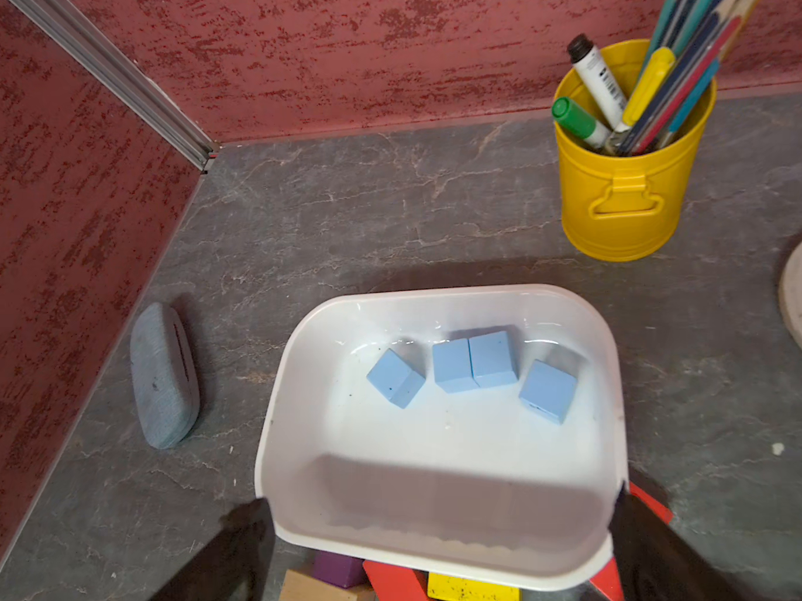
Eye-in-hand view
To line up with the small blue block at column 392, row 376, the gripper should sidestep left.
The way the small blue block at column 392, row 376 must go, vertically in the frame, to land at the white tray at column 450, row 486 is down.
